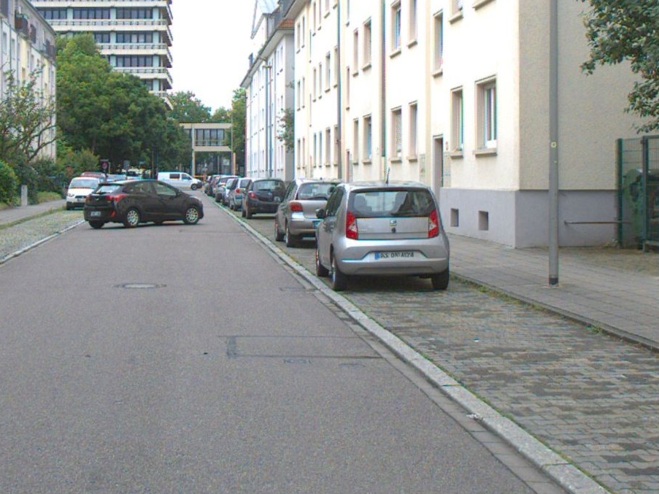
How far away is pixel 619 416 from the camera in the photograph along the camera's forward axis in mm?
7883

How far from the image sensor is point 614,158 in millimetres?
23183

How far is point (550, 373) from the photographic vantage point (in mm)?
9555

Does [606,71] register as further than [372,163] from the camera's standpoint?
No

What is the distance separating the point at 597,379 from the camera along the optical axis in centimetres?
929

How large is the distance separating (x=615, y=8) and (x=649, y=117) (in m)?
3.71

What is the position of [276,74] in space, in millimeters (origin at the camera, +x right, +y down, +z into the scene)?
(-3537, -11088, 78857)

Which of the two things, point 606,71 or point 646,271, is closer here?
point 646,271

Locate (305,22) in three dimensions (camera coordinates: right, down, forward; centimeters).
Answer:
(-123, -1110, 6103)

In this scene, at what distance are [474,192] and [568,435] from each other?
19.0 meters

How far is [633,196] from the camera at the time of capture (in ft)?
73.4

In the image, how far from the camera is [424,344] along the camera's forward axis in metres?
11.2

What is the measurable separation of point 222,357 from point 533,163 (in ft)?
45.2

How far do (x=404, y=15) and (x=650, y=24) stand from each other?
15.4 metres

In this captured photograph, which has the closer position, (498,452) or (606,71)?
(498,452)

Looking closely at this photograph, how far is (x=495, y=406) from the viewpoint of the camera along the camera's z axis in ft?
27.0

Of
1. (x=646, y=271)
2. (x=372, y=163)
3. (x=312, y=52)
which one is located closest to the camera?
(x=646, y=271)

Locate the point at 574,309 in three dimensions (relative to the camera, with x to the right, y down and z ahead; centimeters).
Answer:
(270, 65, 1345)

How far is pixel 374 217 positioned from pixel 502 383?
7.36 meters

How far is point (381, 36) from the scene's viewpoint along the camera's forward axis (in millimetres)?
37535

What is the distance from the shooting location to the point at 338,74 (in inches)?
1855

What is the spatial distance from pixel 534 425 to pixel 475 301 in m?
7.51

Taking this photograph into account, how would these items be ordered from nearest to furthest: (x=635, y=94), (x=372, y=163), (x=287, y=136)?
(x=635, y=94), (x=372, y=163), (x=287, y=136)
